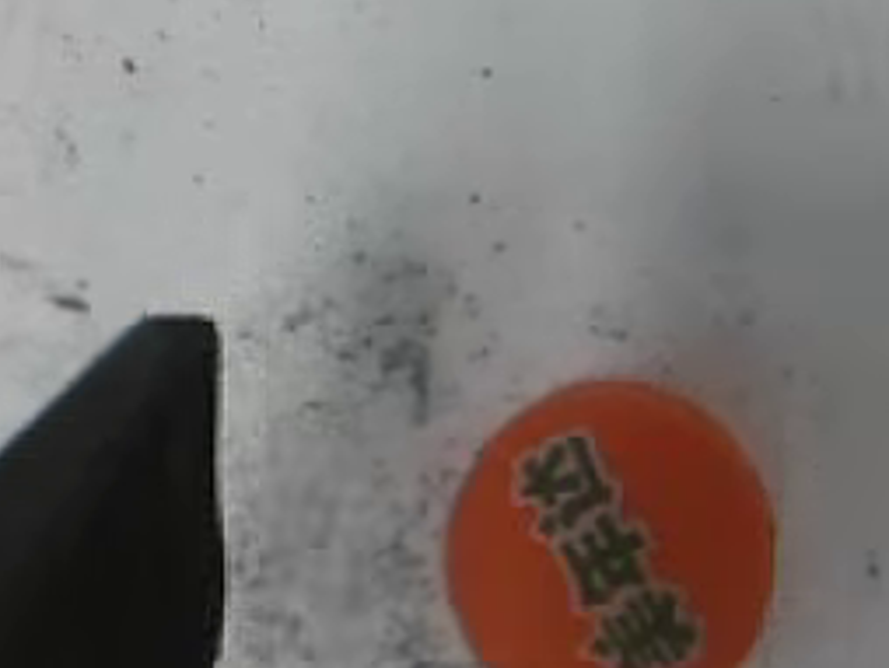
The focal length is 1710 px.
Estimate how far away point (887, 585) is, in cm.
15.5
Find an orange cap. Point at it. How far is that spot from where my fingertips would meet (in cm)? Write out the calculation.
Where the fingertips would meet: pixel (587, 451), depth ≈ 12.1 cm
Orange cap: pixel (614, 515), depth ≈ 14.7 cm
Forward = object depth - fingertip depth = 14.7 - 12.1 = 2.6 cm
Right of the fingertips ≈ 0.2 cm
Down from the fingertips ≈ 1.1 cm
Total distance = √(forward² + right² + down²) = √(2.6² + 0.2² + 1.1²) = 2.8 cm
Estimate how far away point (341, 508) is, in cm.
16.0
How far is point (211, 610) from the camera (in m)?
0.116
